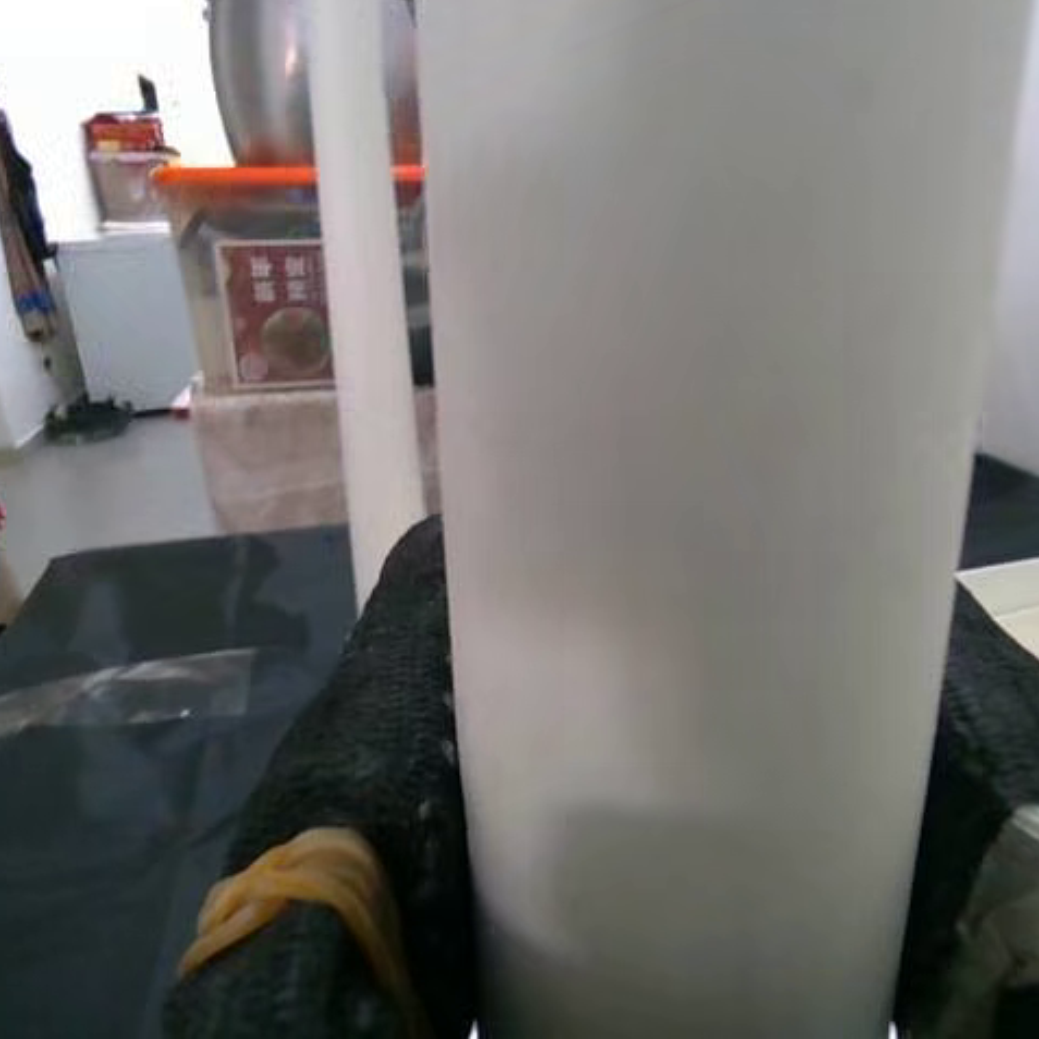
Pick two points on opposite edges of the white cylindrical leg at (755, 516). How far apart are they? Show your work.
Real size ≈ 3.7 cm
Edges: (447, 516), (961, 516)
Size in pixels = 961 - 447 = 514 px
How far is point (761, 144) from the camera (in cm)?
5.4
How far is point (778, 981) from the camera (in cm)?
5.8
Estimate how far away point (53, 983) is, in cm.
30.1
